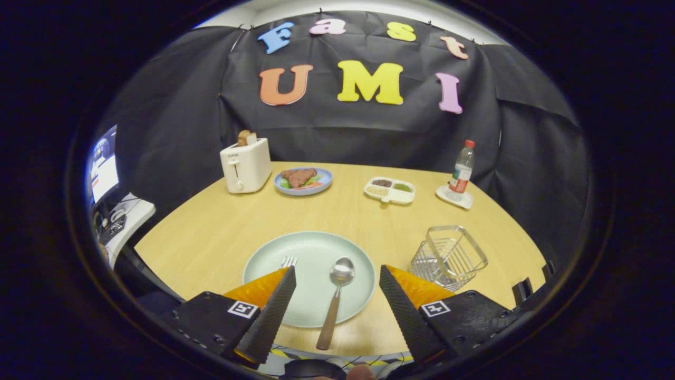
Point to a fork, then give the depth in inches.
[288, 262], 10.0 in
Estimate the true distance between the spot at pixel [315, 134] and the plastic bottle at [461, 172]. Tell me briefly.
Roughly 28.2 in.
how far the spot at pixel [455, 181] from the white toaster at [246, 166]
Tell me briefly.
roughly 25.3 in
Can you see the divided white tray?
yes
